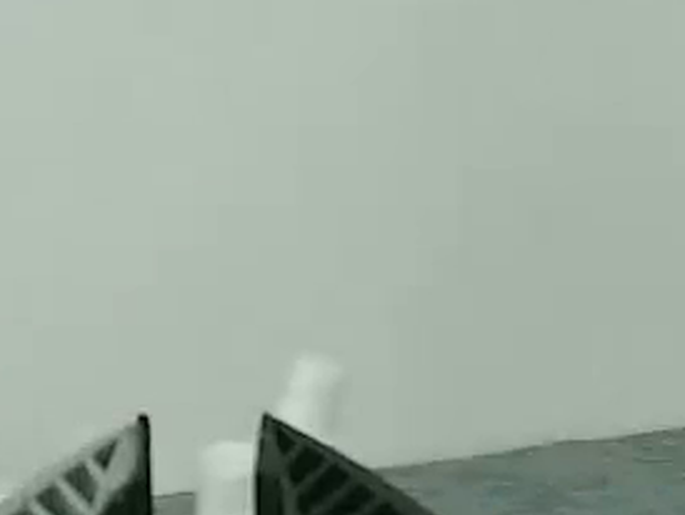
Compute the depth of the point at x=258, y=261 in camera coordinates. (Unit: cm) Roughly is fine. Say it as you would aloud. Fifty-three centimetres.
Compute the depth of the point at x=38, y=366 in camera coordinates. (Unit: cm) Roughly is fine. Say it as you would aloud. Fifty-one centimetres.
Compute the depth of the point at x=513, y=473 in camera coordinates. (Unit: cm) Roughly is fine. Say it as you would aloud. Fifty-nine centimetres.
Compute the depth of the point at x=466, y=506 in camera coordinates. (Unit: cm) Roughly is fine. Say it as you would aloud. Fifty-six centimetres.
Compute the depth of the point at x=348, y=336 in camera coordinates. (Unit: cm) Roughly is fine. Say it as you would aloud. Fifty-six centimetres.
